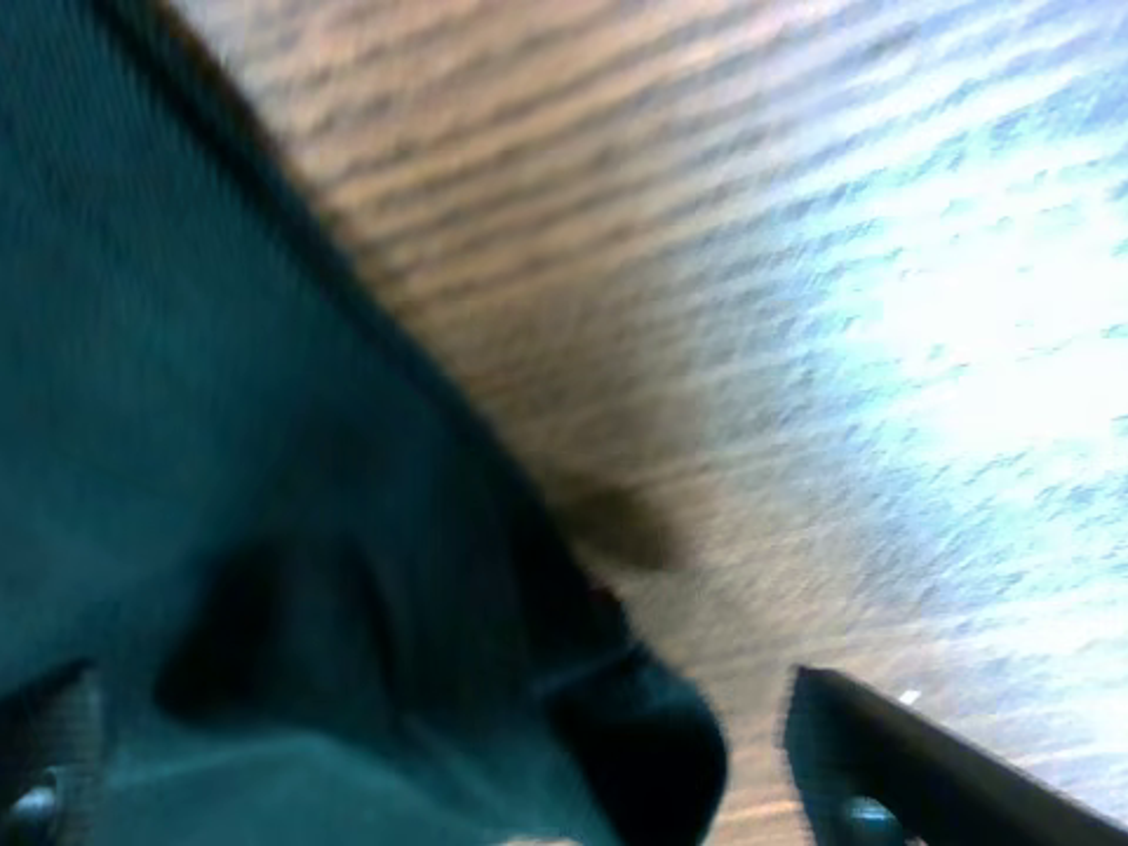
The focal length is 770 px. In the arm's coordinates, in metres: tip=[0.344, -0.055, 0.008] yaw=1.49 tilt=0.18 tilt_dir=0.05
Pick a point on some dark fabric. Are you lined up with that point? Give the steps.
Dark fabric: at (102, 450)
Spot straight below the gripper: (460, 606)
Error right in the picture ≈ -0.044 m
Error up in the picture ≈ 0.026 m
Picture right, in the arm's axes = (cos(yaw), sin(yaw)) = (cos(1.49), sin(1.49)) = (0.081, 0.997)
Picture up, in the arm's axes = (-sin(yaw), cos(yaw)) = (-0.997, 0.081)
Move = error right × picture right + error up × picture up = -0.044 × (0.081, 0.997) + 0.026 × (-0.997, 0.081) = (-0.029, -0.042) m
New position = tip + move = (0.344, -0.055) + (-0.029, -0.042) = (0.315, -0.097) m
Distance to move = √((-0.029)² + (-0.042)²) = 0.051 m
Lined up (within 0.02 m)? 0.051 ≥ 0.02, so no
